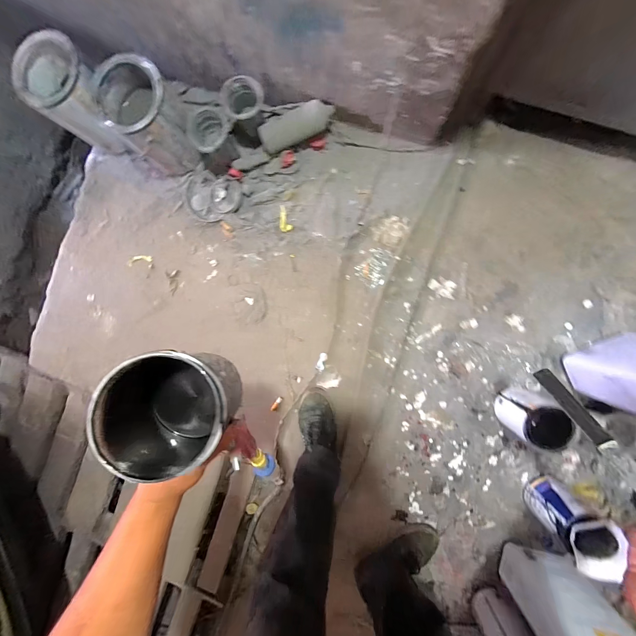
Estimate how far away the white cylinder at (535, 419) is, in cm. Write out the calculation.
Endpoints: (494, 400), (573, 438)
True span ≈ 20.6 cm
Span in the image = √((573 - 494)² + (438 - 400)²) = 88 px
Focal length ≈ 270 px
Distance = focal length · true span / span in the image = 270 · 20.6 / 88 = 63.2 cm
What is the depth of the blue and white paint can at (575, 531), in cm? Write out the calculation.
Endpoints: (522, 493), (627, 569)
True span ≈ 29.9 cm
Span in the image = √((627 - 522)² + (569 - 493)²) = 130 px
Distance = focal length · true span / span in the image = 270 · 29.9 / 130 = 62.1 cm
